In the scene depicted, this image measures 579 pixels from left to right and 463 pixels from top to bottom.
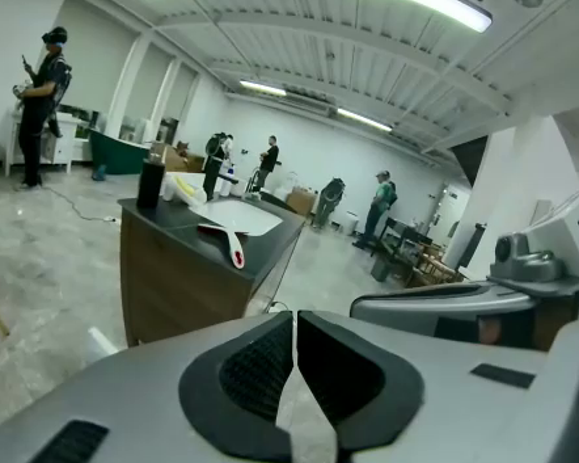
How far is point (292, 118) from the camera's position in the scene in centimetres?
450.0

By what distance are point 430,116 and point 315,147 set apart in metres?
2.647

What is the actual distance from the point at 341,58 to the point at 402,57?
114.2 cm

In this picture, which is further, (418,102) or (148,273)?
(418,102)

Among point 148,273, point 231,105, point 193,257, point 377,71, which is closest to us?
point 193,257

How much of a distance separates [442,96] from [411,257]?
8.434 ft

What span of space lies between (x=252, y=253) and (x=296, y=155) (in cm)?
463.5

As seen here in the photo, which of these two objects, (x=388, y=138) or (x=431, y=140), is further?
(x=388, y=138)

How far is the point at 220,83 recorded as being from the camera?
4.250m

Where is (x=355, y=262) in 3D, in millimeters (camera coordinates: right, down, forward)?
(1036, 504, 3023)

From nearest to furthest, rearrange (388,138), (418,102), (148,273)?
1. (148,273)
2. (418,102)
3. (388,138)

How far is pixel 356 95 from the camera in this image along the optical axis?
3161mm

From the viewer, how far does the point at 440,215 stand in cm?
446.3

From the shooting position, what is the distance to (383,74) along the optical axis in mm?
2279

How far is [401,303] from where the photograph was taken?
10.1 centimetres

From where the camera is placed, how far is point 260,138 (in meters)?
4.785

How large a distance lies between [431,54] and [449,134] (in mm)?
1948

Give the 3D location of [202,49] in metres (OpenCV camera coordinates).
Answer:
(-1.876, -3.814, 2.998)

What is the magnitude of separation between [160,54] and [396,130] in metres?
5.345

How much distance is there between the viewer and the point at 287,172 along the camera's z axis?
4.853 m

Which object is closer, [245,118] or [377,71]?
[377,71]

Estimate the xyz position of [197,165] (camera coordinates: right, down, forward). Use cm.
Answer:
(-222.1, -154.4, 433.2)

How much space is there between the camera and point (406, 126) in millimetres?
3541
